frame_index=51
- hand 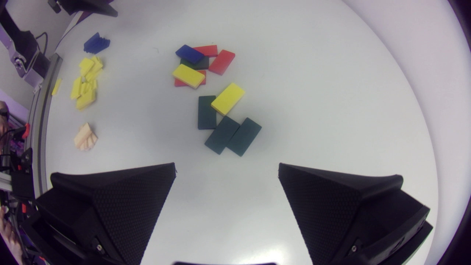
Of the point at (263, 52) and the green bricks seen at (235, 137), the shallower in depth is the green bricks seen at (235, 137).
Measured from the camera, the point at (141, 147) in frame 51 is 19 cm away.
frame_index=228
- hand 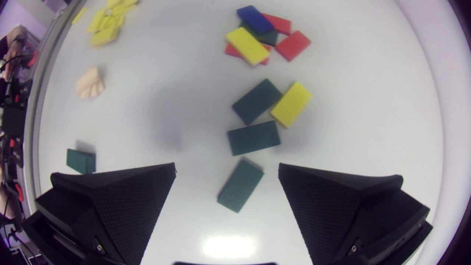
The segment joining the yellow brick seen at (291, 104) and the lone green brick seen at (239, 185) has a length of 8 cm.
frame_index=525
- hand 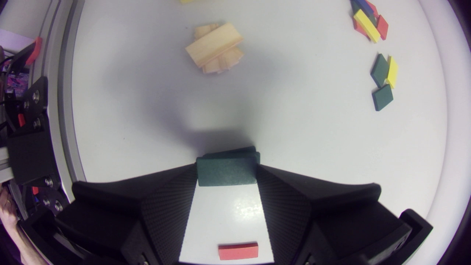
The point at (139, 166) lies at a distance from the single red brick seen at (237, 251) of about 13 cm.
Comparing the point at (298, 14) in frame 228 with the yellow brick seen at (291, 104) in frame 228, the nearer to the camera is the yellow brick seen at (291, 104) in frame 228.
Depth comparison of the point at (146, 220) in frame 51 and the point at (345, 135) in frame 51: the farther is the point at (345, 135) in frame 51.
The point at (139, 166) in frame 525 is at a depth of 14 cm.
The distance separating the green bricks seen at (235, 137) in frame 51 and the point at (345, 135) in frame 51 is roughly 15 cm.
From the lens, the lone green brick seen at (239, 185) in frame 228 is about 13 cm away.
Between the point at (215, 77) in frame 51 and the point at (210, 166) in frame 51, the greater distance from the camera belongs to the point at (215, 77) in frame 51.
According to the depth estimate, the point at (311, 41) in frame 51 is 25 cm from the camera.
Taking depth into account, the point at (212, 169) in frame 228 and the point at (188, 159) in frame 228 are 2 cm apart.
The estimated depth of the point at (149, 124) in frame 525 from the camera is 13 cm.
